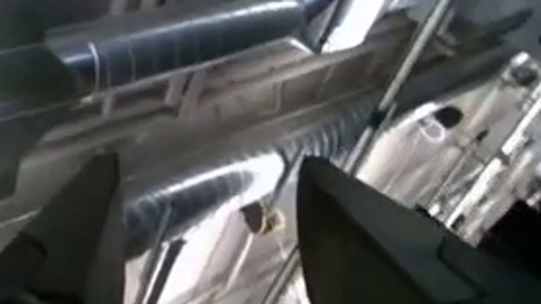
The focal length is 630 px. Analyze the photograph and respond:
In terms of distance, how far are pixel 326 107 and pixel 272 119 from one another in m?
0.49

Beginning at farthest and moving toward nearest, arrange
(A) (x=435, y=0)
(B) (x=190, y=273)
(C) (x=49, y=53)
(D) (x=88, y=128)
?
(B) (x=190, y=273)
(A) (x=435, y=0)
(D) (x=88, y=128)
(C) (x=49, y=53)

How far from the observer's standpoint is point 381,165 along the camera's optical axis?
6.26 m

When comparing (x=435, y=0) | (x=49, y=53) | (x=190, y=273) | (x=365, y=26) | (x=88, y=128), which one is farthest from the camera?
(x=190, y=273)

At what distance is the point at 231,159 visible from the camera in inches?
155.85

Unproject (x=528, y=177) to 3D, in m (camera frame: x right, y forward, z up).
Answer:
(2.157, 5.924, -0.191)

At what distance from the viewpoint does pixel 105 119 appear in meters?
3.09

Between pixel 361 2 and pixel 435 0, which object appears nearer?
pixel 361 2

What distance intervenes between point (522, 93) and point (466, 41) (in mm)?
826

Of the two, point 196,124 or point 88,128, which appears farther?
point 196,124

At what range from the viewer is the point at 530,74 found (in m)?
5.61

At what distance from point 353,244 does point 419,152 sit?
247.52 inches

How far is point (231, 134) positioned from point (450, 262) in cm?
407.4

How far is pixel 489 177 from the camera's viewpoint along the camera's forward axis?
6074 mm

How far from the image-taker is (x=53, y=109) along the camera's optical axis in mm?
2140

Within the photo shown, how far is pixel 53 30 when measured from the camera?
2065 millimetres

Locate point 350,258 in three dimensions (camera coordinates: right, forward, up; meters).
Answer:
(0.009, 0.082, -0.013)

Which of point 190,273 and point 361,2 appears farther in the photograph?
point 190,273

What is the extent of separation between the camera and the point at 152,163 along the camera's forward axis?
142.97 inches

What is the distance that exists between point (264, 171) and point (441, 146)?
2461 millimetres

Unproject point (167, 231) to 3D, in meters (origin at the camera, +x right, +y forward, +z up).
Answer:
(-0.611, 3.677, -0.463)

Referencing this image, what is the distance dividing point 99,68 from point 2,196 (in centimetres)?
61.1

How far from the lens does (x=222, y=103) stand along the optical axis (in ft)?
12.57
